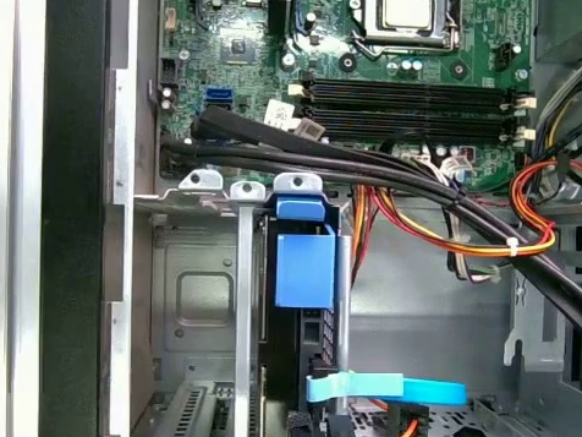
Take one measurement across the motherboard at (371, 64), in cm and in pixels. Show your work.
Physical size ≈ 24.6 cm
Edges: (159, 63), (530, 66)
Size in the image = √((530 - 159)² + (66 - 63)²) = 371 px
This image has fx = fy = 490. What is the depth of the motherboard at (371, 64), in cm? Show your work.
Depth = focal length × physical size / size in the image = 490 × 24.6 / 371 = 32.5 cm
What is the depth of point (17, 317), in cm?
15.1
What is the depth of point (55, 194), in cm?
15.0
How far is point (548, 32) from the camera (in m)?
0.32
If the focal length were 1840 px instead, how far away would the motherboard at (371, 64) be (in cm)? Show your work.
Depth = focal length × physical size / size in the image = 1840 × 24.6 / 371 = 122.0 cm
